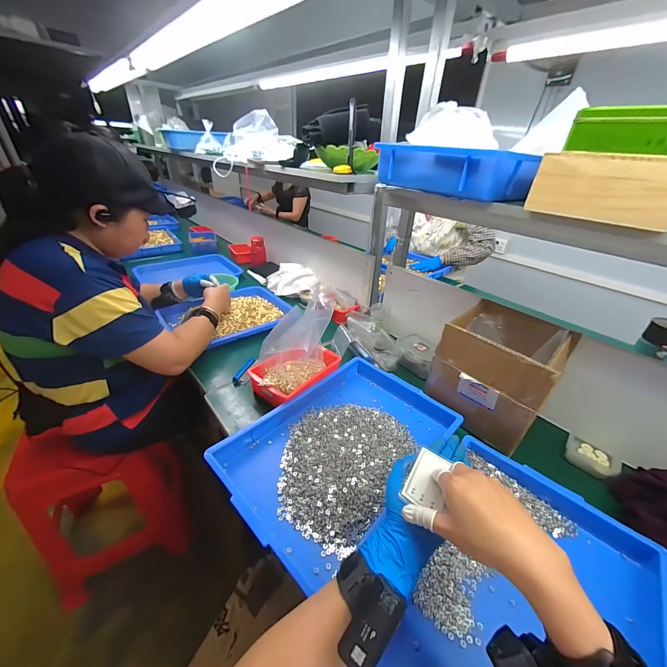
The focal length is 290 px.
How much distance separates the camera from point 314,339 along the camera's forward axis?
0.619 meters

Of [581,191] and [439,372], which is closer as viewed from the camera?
[581,191]

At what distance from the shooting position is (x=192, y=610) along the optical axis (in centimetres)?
107.1

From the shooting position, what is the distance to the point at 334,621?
0.974 ft

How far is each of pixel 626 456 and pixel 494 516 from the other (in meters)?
0.533

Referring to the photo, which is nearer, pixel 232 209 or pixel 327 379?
pixel 327 379

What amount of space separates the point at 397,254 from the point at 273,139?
0.693 metres

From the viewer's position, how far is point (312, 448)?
0.555 metres

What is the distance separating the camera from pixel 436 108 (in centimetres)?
64.9

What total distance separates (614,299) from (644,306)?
136mm

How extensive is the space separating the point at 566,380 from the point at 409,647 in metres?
0.541

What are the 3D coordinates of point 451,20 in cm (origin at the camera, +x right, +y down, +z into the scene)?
(23.8, -63.4, 58.7)

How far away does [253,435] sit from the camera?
571 mm

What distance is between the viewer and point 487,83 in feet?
5.695

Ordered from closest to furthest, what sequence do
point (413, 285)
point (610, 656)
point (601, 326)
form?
point (610, 656) < point (413, 285) < point (601, 326)

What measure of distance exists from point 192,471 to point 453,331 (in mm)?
1097

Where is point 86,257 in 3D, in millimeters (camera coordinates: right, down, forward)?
(-518, -160, 609)

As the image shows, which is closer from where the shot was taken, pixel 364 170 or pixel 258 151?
pixel 364 170

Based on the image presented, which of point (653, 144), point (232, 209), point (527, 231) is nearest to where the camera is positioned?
point (653, 144)

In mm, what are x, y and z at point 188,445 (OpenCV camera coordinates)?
(-541, 416, 1079)

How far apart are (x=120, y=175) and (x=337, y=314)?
0.637 m

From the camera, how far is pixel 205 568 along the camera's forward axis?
3.702 ft

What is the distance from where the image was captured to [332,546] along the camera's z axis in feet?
1.406
